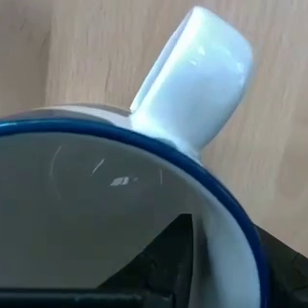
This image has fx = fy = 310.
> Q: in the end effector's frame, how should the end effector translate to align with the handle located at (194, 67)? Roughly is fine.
Left: 1 centimeter and up: 5 centimeters
